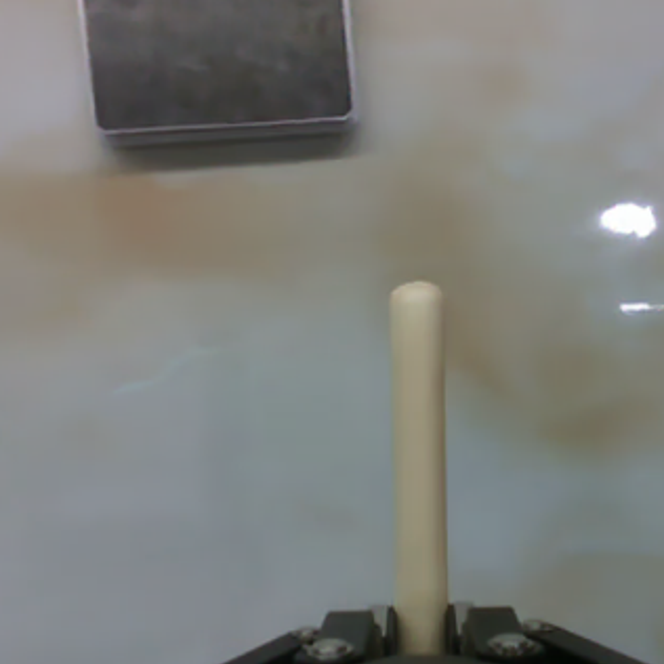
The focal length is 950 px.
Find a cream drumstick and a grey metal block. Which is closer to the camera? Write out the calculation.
Cream drumstick: at (415, 465), depth ≈ 15.9 cm
Grey metal block: at (215, 68), depth ≈ 37.2 cm
Comparison: 15.9 < 37.2
Closer to the camera: cream drumstick
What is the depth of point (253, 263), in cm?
39.5
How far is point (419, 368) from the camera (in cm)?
15.9
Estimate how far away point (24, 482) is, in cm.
38.8
